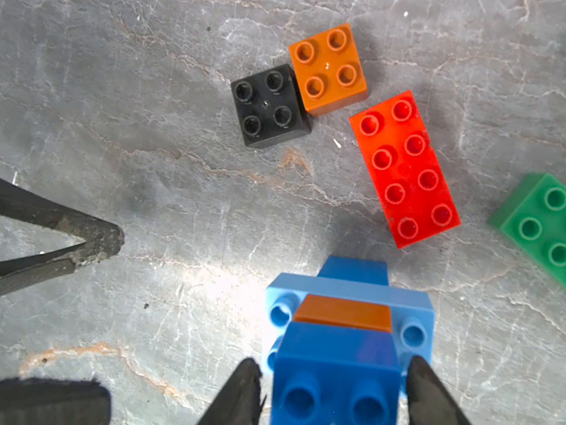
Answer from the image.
Operator: what depth is the top blue brick at [335, 402] at
Robot: 0.080 m
